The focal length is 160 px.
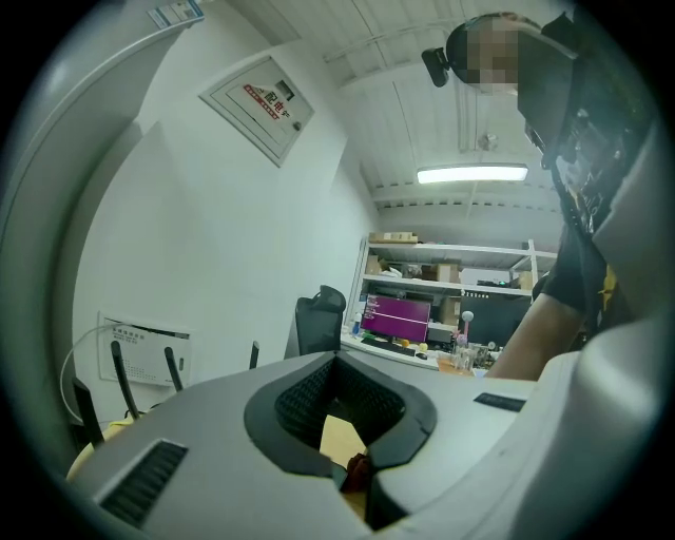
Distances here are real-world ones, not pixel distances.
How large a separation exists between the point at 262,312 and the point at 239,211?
0.447 metres

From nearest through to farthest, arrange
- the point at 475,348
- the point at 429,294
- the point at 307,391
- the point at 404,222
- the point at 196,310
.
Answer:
the point at 307,391, the point at 196,310, the point at 475,348, the point at 429,294, the point at 404,222

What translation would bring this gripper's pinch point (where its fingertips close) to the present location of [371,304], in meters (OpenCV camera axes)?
(0.337, 0.283, 1.421)

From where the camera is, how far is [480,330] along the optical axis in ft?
2.903

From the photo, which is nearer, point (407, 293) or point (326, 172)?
point (326, 172)

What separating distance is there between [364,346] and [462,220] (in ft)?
7.955

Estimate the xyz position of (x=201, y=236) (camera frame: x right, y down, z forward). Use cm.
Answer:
(-45.7, -11.4, 43.9)

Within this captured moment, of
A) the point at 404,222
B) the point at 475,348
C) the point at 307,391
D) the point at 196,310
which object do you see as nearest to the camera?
the point at 307,391

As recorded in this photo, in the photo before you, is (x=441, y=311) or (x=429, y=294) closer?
(x=441, y=311)

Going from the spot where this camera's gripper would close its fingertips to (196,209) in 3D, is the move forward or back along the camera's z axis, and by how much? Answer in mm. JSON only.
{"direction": "forward", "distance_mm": 300}

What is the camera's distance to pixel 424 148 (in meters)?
1.472

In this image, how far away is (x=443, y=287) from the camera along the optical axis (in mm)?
1495

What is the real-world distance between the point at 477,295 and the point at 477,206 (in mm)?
1972

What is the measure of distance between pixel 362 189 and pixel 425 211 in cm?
122.4

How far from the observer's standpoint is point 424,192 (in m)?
2.033

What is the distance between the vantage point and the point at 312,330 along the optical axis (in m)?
0.943

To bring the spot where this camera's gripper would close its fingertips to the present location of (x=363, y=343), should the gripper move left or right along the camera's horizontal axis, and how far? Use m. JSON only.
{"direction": "right", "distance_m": 0.210}

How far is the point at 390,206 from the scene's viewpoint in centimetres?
272.7

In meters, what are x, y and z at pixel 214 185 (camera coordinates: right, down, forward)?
(-0.435, -0.304, 0.444)

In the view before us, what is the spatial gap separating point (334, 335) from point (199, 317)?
92.2 centimetres

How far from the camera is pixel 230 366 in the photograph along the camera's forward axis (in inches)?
21.09

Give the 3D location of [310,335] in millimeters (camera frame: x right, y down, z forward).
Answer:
(-159, 400, 920)

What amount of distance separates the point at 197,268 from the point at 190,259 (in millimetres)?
38

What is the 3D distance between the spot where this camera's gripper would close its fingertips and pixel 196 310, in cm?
59.7

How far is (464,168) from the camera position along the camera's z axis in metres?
1.139

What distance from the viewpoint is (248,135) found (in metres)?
0.498

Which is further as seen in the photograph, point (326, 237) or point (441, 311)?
point (441, 311)
